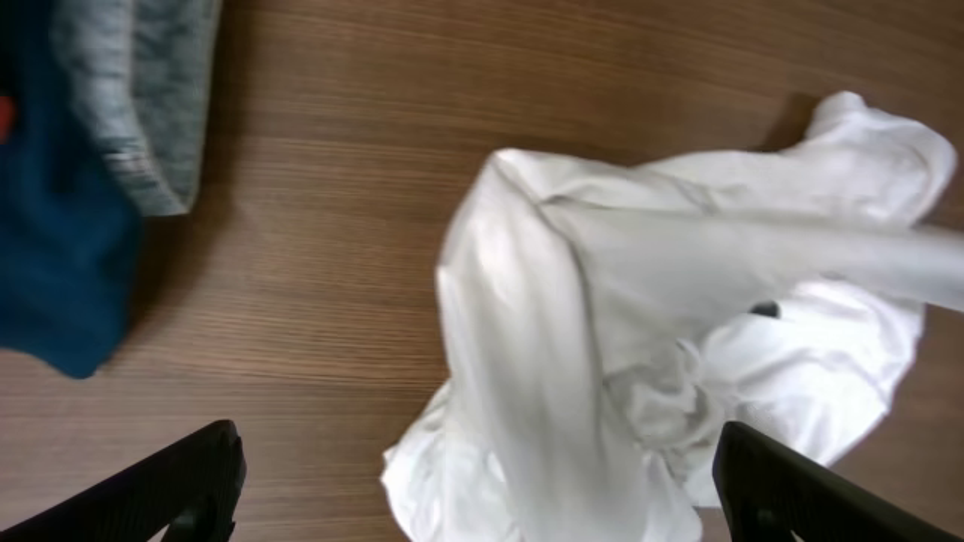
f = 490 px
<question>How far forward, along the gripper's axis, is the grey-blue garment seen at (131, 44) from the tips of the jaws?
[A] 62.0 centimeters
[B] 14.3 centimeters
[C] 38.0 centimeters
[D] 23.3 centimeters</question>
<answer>B</answer>
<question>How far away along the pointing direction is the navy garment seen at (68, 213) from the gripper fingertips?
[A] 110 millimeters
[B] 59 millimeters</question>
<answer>A</answer>
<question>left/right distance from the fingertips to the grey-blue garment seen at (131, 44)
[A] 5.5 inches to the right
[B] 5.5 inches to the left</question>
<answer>B</answer>
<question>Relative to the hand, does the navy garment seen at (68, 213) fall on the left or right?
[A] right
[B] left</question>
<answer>B</answer>
